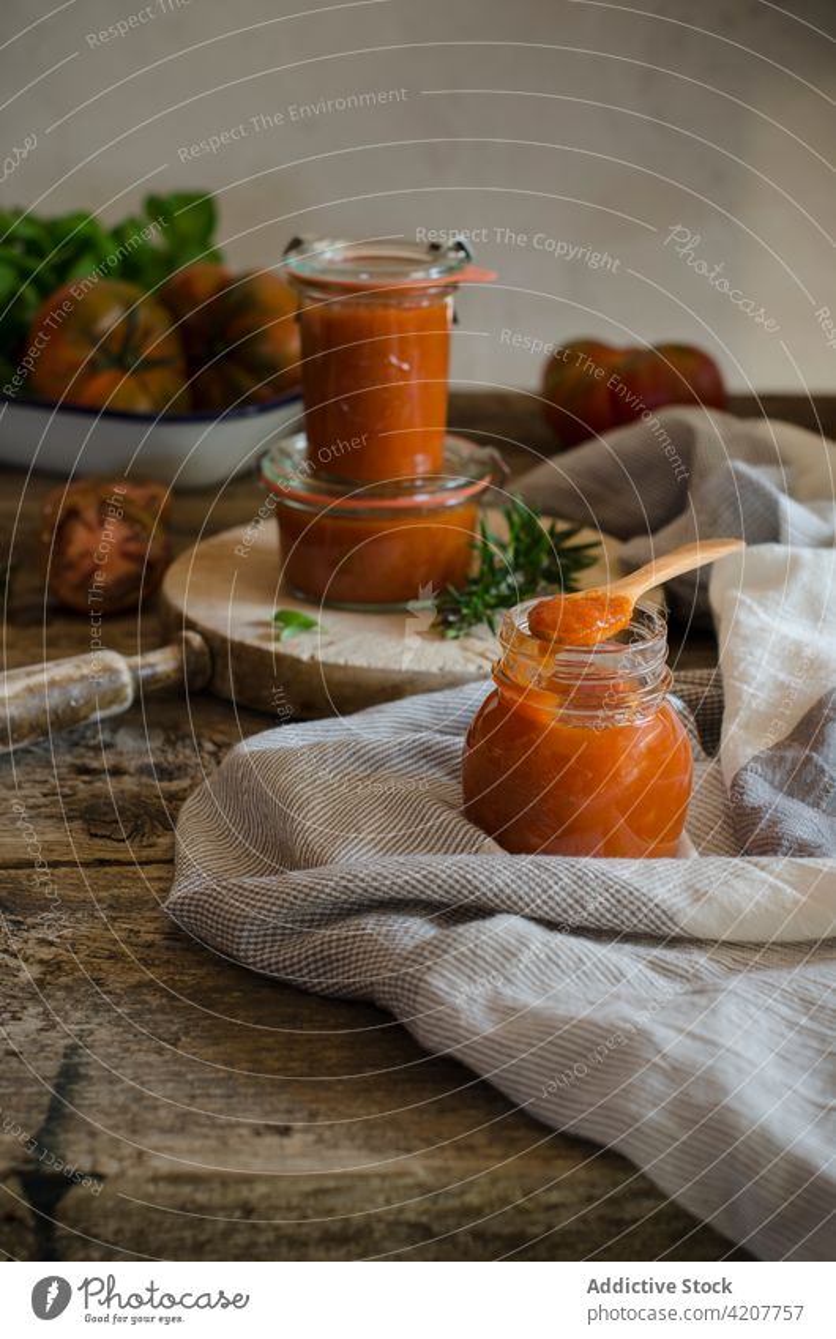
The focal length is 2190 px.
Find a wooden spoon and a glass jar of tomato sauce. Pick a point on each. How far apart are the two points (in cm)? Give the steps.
Wooden spoon: at (617, 596), depth ~ 79.7 cm
Glass jar of tomato sauce: at (579, 746), depth ~ 77.6 cm
Offset across the image ~ 5.6 cm
Depth offset = 79.7 - 77.6 = 2.1 cm
Total distance = sqrt(offset across the image**2 + depth offset**2) = sqrt(5.6**2 + 2.1**2) = 6.0 cm
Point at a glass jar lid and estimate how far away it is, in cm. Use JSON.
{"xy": [384, 492], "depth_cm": 96.9}
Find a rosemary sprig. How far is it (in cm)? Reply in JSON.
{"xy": [513, 570], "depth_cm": 100.1}
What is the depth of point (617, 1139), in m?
0.69
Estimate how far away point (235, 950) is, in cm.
76.0
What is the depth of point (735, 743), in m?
0.84
